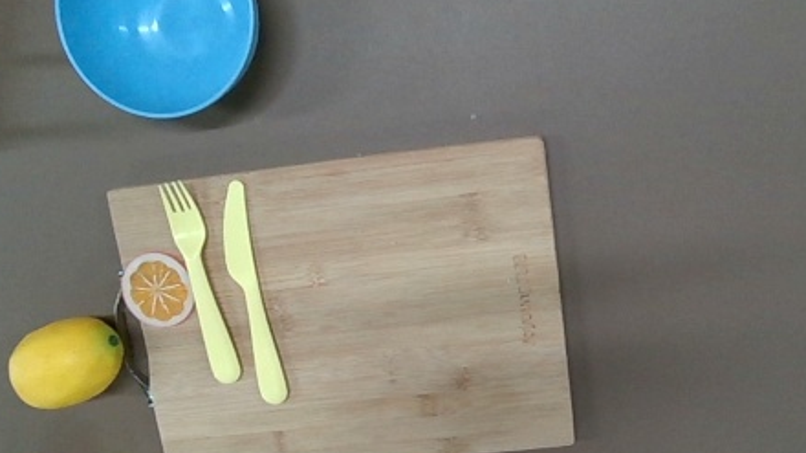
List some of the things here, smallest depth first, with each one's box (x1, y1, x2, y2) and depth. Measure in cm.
- yellow lemon: [9, 317, 125, 409]; 51.7 cm
- yellow fork: [159, 182, 242, 383]; 52.9 cm
- orange slice: [121, 253, 194, 328]; 54.1 cm
- yellow knife: [223, 180, 288, 403]; 55.0 cm

